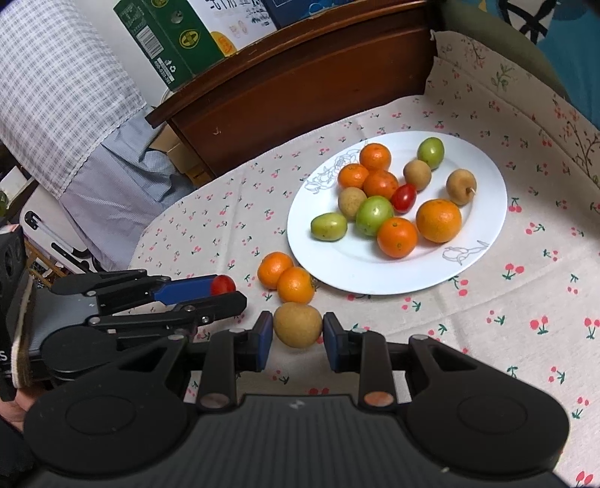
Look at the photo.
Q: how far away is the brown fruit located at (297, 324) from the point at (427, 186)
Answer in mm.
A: 179
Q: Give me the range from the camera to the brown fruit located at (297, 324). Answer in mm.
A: 140
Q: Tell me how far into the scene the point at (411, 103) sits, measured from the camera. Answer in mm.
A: 327
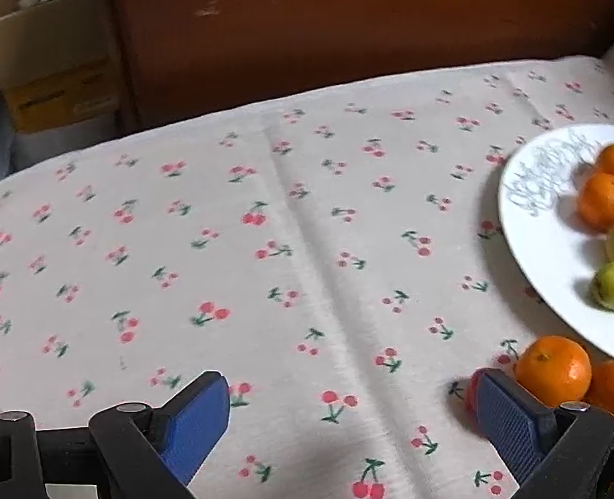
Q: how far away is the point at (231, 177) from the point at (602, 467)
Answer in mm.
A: 273
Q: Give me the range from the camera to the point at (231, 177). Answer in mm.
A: 319
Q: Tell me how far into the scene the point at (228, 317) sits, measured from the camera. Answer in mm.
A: 254
